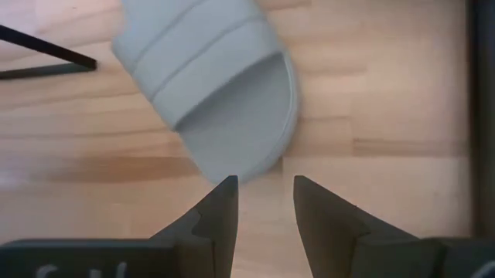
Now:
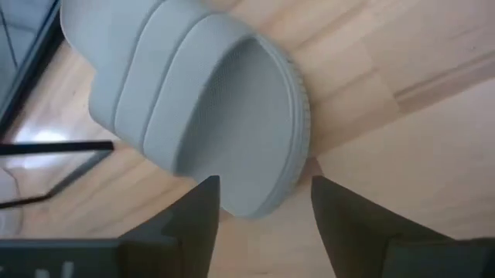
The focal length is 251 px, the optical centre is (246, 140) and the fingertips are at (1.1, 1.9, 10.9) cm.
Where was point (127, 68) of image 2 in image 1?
[166, 29]
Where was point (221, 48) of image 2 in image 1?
[259, 53]
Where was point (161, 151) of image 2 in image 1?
[170, 108]
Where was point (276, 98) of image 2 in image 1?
[279, 107]
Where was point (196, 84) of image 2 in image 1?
[226, 72]
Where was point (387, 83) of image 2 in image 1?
[353, 130]
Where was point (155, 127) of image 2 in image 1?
[174, 87]
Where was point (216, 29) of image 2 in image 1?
[260, 35]
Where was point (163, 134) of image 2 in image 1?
[180, 96]
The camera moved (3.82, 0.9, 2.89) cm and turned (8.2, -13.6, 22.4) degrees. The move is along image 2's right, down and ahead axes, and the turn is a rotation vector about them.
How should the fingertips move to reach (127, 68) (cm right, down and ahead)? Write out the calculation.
In image 1: (166, 29)
Lens distortion: small
Corrected for the turn = (166, 29) rotated by (-8.2, 13.6, -22.4) degrees = (203, 98)
Parallax in x = 203 - 127 = 76 px
Pixels from centre = 203 - 246 = -43 px
Depth = (focal length * move right - pixels from centre * move ahead) / parallax = (251 * 3.82 - (-43) * 2.89) / 76 = (958.82 - (-124.27)) / 76 = 1083.09 / 76 = 14.3 cm
Right of the camera = (x - centre x) * depth / focal length = (127 - 246) * 14.3 / 251 = -6.8 cm
Down from the camera = (y - centre y) * depth / focal length = (68 - 140) * 14.3 / 251 = -4.1 cm
From the fingertips = (right, down, depth) - fingertips = (-6.8, -4.1, 14.3) - (1.1, 1.9, 10.9) = (-7.9, -6.0, 3.4) cm
Between the fingers? no
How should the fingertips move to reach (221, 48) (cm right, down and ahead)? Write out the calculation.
In image 1: (259, 53)
Lens distortion: small
Corrected for the turn = (259, 53) rotated by (-8.2, 13.6, -22.4) degrees = (290, 79)
Parallax in x = 290 - 221 = 69 px
Pixels from centre = 290 - 246 = 44 px
Depth = (focal length * move right - pixels from centre * move ahead) / parallax = (251 * 3.82 - 44 * 2.89) / 69 = (958.82 - 127.16) / 69 = 831.66 / 69 = 12.1 cm
Right of the camera = (x - centre x) * depth / focal length = (221 - 246) * 12.1 / 251 = -1.2 cm
Down from the camera = (y - centre y) * depth / focal length = (48 - 140) * 12.1 / 251 = -4.4 cm
From the fingertips = (right, down, depth) - fingertips = (-1.2, -4.4, 12.1) - (1.1, 1.9, 10.9) = (-2.3, -6.3, 1.2) cm
Between the fingers? no
